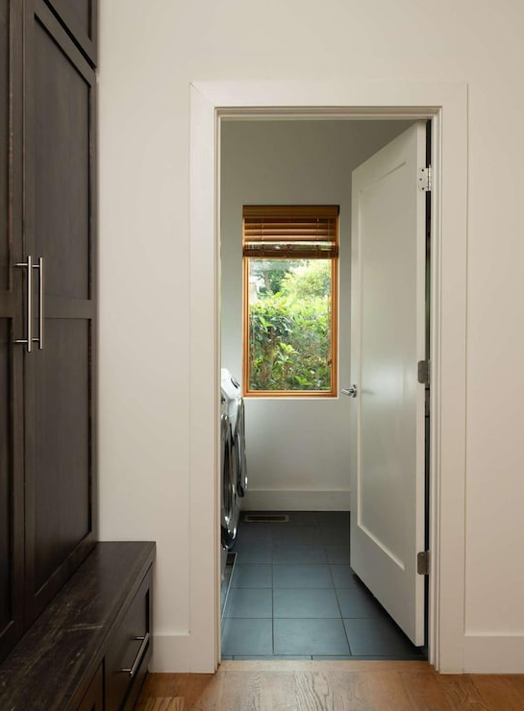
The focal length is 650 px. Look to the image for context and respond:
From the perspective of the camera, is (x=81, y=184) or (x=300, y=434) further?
(x=300, y=434)

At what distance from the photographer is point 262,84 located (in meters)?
2.30

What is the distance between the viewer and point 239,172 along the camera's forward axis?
4.38m

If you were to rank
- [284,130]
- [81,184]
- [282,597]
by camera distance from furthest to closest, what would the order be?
[284,130] > [282,597] > [81,184]

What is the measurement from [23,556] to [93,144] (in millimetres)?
1384

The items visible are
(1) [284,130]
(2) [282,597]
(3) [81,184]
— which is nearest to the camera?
(3) [81,184]

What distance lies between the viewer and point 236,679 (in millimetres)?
2318

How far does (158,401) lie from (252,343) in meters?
2.18

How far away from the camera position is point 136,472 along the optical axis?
92.7 inches

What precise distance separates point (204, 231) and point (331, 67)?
75 cm

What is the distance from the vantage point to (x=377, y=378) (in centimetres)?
295

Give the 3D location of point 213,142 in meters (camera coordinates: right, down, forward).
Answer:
(-0.17, -0.77, 2.31)

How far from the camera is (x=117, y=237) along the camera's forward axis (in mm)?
2314

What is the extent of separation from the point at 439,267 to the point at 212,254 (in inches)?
32.3

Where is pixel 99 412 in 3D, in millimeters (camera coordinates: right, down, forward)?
(-588, 206, 2341)

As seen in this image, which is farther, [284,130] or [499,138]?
[284,130]

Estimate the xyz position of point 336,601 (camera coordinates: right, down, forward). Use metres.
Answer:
(0.34, 1.14, 3.02)

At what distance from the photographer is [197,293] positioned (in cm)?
231

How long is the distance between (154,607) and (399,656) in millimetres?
961

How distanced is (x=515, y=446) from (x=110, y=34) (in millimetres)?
2084

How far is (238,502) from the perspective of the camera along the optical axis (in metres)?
4.00

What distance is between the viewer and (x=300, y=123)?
4377 mm
